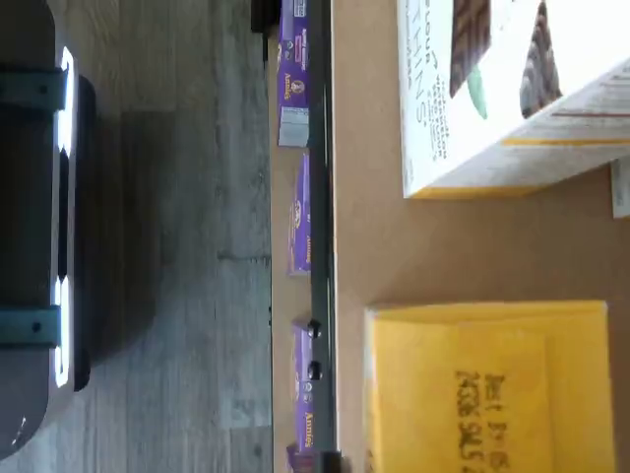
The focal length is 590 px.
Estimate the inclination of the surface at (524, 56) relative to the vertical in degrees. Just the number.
1
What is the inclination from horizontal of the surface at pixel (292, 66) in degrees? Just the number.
14
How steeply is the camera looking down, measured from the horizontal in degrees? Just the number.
82
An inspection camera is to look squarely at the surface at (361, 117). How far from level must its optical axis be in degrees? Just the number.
90
